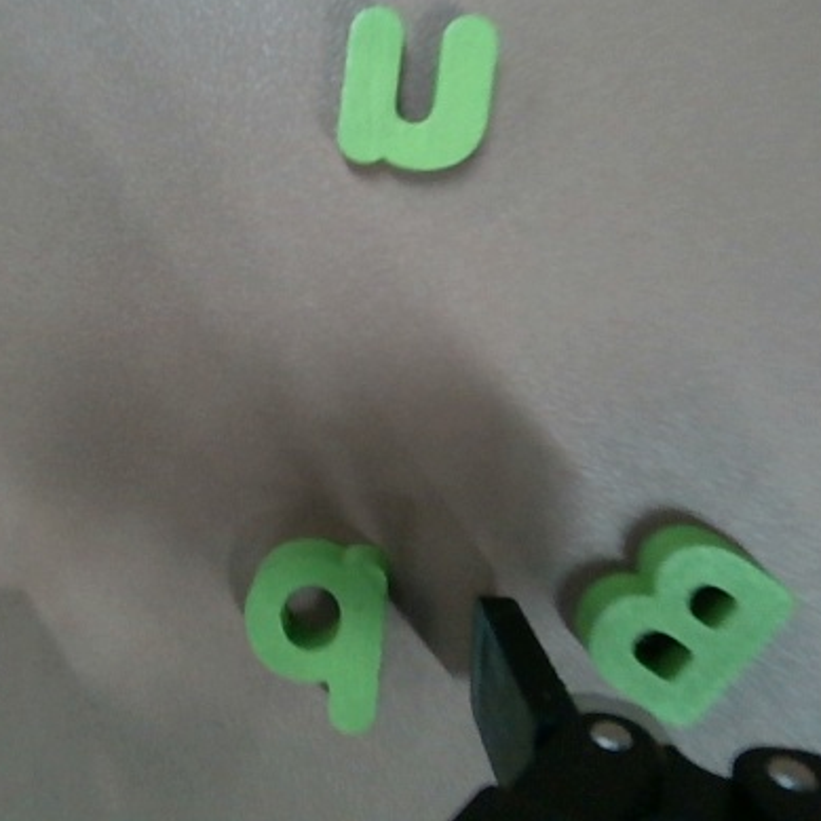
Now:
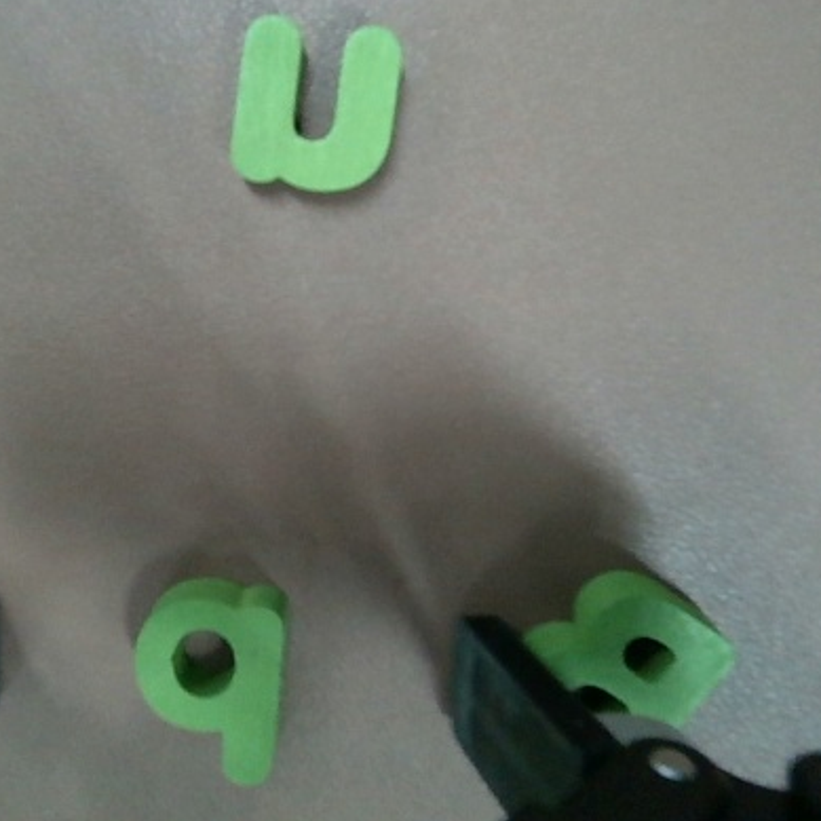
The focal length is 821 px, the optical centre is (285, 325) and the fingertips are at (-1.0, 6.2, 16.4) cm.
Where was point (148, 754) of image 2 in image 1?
[253, 708]
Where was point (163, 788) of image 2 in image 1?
[268, 739]
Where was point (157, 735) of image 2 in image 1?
[262, 688]
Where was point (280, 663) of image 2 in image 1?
[383, 617]
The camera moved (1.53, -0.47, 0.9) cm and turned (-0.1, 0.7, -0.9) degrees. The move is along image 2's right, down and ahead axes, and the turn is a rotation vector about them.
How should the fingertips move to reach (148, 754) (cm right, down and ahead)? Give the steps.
Match in image 1: (253, 708)
Lens distortion: small
Without the rotation = (253, 708) rotated by (0.1, -0.7, 0.9) degrees = (237, 706)
Parallax in x = 237 - 148 = 89 px
Pixels from centre = 237 - 285 = -48 px
Depth = (focal length * move right - pixels from centre * move ahead) / parallax = (821 * 1.53 - (-48) * 0.9) / 89 = (1256.13 - (-43.2)) / 89 = 1299.33 / 89 = 14.6 cm
Right of the camera = (x - centre x) * depth / focal length = (148 - 285) * 14.6 / 821 = -2.4 cm
Down from the camera = (y - centre y) * depth / focal length = (754 - 325) * 14.6 / 821 = 7.6 cm
From the fingertips = (right, down, depth) - fingertips = (-2.4, 7.6, 14.6) - (-1.0, 6.2, 16.4) = (-1.4, 1.4, -1.8) cm
Would the fingertips close on that exact spot? maybe
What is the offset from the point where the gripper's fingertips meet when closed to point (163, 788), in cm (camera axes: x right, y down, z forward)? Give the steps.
Match in image 1: (268, 739)
Lens distortion: small
Without the rotation = (268, 739) rotated by (0.1, -0.7, 0.9) degrees = (251, 737)
Parallax in x = 251 - 163 = 88 px
Pixels from centre = 251 - 285 = -34 px
Depth = (focal length * move right - pixels from centre * move ahead) / parallax = (821 * 1.53 - (-34) * 0.9) / 88 = (1256.13 - (-30.6)) / 88 = 1286.73 / 88 = 14.6 cm
Right of the camera = (x - centre x) * depth / focal length = (163 - 285) * 14.6 / 821 = -2.2 cm
Down from the camera = (y - centre y) * depth / focal length = (788 - 325) * 14.6 / 821 = 8.2 cm
From the fingertips = (right, down, depth) - fingertips = (-2.2, 8.2, 14.6) - (-1.0, 6.2, 16.4) = (-1.2, 2.0, -1.8) cm
Would the fingertips close on that exact spot? no
